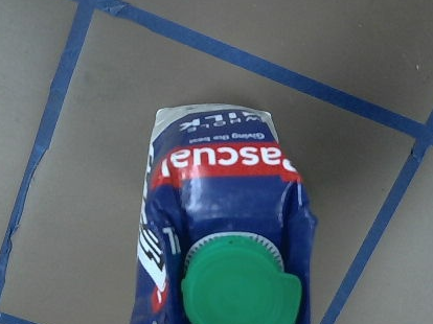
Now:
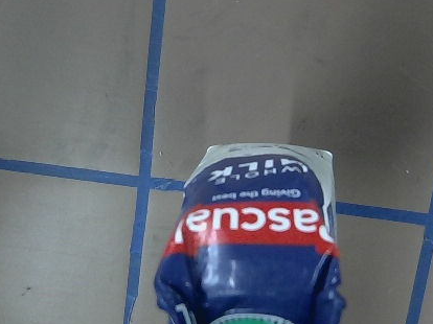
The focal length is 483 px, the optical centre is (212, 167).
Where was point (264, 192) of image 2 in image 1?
moved
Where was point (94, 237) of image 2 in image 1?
[6, 57]
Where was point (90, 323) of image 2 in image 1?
out of view
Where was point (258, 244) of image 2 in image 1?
moved
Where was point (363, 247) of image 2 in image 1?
[340, 148]
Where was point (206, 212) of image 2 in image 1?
moved
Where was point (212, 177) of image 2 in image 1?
moved
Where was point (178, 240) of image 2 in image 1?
moved
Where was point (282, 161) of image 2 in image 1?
moved
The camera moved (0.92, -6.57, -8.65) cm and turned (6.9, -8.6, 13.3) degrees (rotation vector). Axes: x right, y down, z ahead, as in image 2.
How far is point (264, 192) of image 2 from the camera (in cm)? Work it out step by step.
Same point in image 1: it moved, so can't triangulate
Estimated depth ≈ 14.7 cm
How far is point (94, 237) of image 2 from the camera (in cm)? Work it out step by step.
Same point in image 1: (6, 57)
Lens distortion: small
Corrected for the turn = (6, 57) rotated by (-6.9, 8.6, -13.3) degrees = (77, 159)
Parallax in y = 159 - 237 = -78 px
Pixels from centre = 159 - 167 = -8 px
Depth = (focal length * move down - pixels from centre * move ahead) / parallax = (483 * (-6.57) - (-8) * (-8.65)) / (-78) = (-3173.31 - 69.2) / (-78) = -3242.51 / (-78) = 41.6 cm
